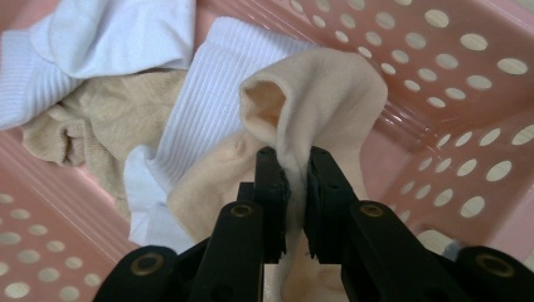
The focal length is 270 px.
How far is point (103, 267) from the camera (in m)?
0.169
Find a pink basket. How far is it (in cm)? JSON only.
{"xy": [447, 161], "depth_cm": 12.3}
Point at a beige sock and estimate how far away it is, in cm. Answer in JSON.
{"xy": [108, 117], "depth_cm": 16.0}
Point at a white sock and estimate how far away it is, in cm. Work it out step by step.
Pixel: (242, 47)
Endpoints: (127, 199), (266, 30)
Size in pixels = √((266 - 127)² + (199 - 30)²) = 219 px
True size ≈ 12.7 cm
Distance from the camera = focal length · true size / size in pixels = 270 · 12.7 / 219 = 15.7 cm
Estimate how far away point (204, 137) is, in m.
0.150
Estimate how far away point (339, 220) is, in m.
0.076
